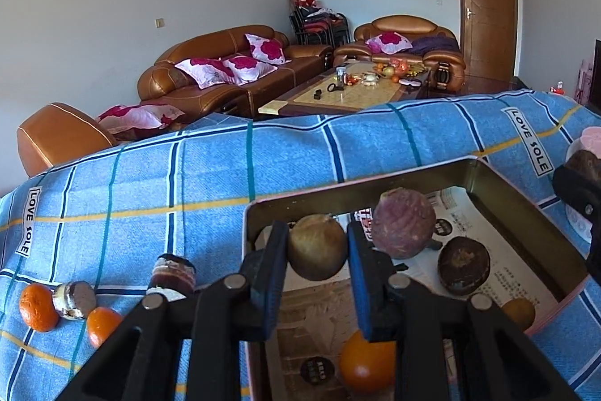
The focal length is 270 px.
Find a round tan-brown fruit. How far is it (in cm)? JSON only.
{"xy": [317, 247], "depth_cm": 10.3}
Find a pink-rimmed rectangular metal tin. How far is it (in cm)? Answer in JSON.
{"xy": [517, 215], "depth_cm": 17.0}
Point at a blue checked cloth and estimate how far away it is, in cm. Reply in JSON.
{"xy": [146, 177], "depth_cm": 23.6}
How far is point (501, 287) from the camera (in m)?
0.146
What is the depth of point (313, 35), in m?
3.511
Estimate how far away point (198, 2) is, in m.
2.391
